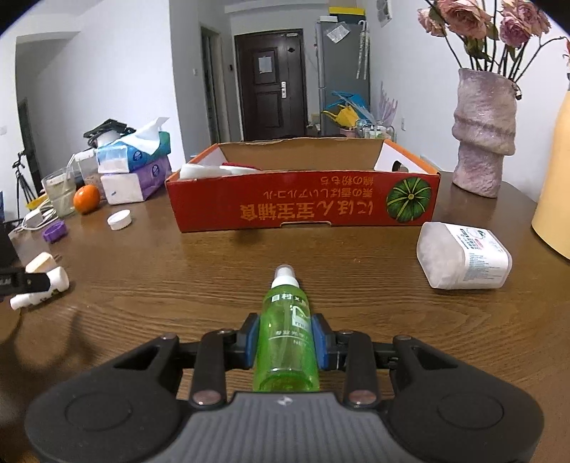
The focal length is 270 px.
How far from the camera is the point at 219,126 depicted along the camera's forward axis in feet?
11.352

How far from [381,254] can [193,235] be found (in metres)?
0.217

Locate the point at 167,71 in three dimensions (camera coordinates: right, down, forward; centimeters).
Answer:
(-115.7, -181.9, 192.4)

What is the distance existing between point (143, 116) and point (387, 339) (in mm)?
2974

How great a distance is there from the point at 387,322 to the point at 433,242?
0.086 metres

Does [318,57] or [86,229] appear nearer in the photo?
[86,229]

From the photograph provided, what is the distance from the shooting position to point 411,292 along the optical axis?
20.7cm

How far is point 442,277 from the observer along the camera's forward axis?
0.632 feet

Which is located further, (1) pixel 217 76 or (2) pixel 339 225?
(1) pixel 217 76

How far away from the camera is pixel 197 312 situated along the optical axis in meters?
0.204

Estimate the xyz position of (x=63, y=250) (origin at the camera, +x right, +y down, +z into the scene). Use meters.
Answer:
(-0.355, -0.011, 0.312)

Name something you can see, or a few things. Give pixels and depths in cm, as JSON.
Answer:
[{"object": "red-orange cardboard box", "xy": [303, 207], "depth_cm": 28.8}, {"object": "purple vase", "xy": [485, 135], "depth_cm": 31.7}, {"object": "green spray bottle", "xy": [287, 338], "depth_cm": 11.5}, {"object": "white plastic container", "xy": [463, 256], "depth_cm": 17.8}]

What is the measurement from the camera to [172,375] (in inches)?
2.92

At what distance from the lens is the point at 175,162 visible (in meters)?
2.512

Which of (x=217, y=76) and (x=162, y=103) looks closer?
(x=162, y=103)

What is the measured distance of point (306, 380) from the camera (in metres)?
0.100

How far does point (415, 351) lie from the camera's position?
80 millimetres

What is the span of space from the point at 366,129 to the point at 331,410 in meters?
1.926
